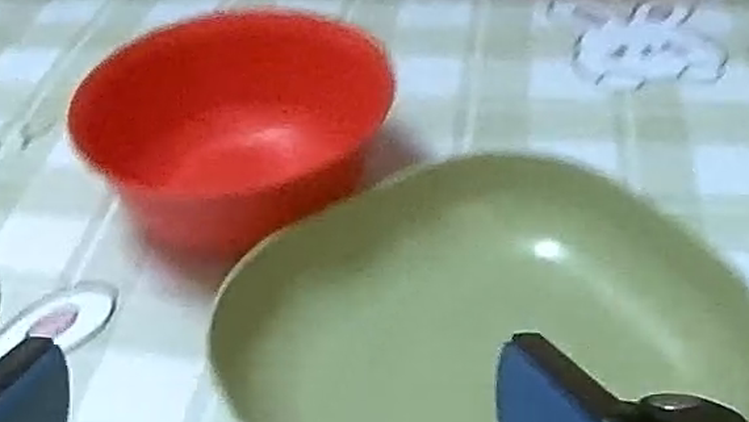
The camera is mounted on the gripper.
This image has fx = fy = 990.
I need the width of the red bowl seen at (226,125).
Answer:
11.0 cm.
Find the real distance, not the image one, between the green plate seen at (358,333) and the red bowl seen at (226,125).
Answer:
12.1 cm.
which of the red bowl seen at (226,125) and the green plate seen at (358,333) does the camera see from farther away
Answer:
The red bowl.
